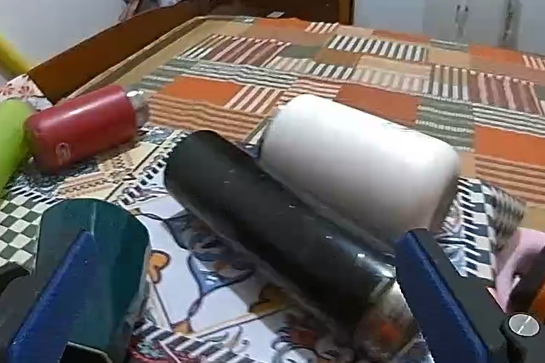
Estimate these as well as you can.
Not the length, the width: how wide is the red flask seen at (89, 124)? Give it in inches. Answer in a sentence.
The estimated width of the red flask seen at (89, 124) is 2.3 in.
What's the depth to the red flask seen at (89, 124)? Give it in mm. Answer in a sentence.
The z-distance from the camera to the red flask seen at (89, 124) is 404 mm.
